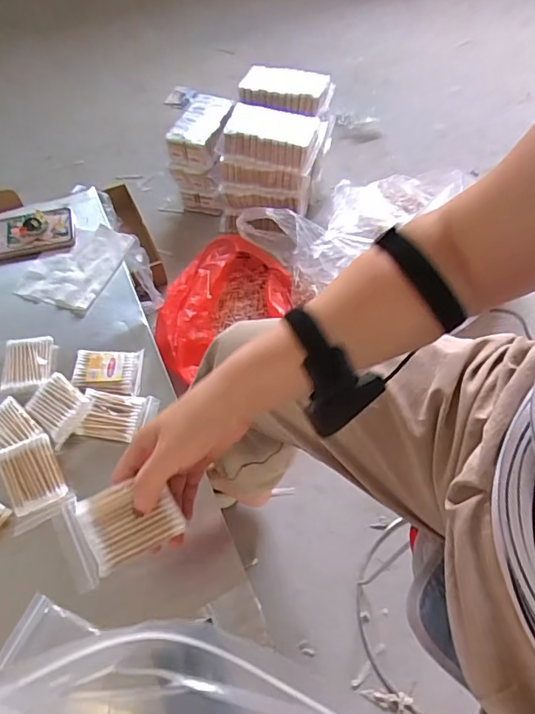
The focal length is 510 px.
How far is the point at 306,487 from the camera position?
0.996 meters

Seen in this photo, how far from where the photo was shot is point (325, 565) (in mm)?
908

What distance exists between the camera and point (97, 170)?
1.522 metres

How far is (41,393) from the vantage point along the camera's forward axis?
58.5 cm

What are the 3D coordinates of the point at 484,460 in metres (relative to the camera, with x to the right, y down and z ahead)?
(0.179, 0.085, 0.419)

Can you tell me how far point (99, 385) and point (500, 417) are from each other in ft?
1.408

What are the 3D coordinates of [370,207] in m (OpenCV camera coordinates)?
(0.232, -0.338, 1.137)

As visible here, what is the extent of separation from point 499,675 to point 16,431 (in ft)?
1.676

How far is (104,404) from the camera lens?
0.581 meters

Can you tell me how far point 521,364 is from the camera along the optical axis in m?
0.443

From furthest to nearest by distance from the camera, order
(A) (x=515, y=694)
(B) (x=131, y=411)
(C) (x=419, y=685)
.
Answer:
(C) (x=419, y=685) → (B) (x=131, y=411) → (A) (x=515, y=694)

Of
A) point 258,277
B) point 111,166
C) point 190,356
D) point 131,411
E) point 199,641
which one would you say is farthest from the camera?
point 111,166

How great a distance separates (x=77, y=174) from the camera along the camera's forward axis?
152.8 centimetres

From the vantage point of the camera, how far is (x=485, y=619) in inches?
15.48

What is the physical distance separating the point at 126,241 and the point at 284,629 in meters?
0.680

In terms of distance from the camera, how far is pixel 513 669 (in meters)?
0.377

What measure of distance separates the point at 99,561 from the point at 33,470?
19.4 centimetres

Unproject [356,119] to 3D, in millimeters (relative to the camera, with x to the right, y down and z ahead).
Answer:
(259, -692, 1464)

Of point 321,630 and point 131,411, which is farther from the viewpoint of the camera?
point 321,630

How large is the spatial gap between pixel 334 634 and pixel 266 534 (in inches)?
7.71

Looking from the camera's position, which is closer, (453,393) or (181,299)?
(453,393)

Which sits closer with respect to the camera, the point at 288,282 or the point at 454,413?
the point at 454,413

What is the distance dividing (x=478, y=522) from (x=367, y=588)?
552mm
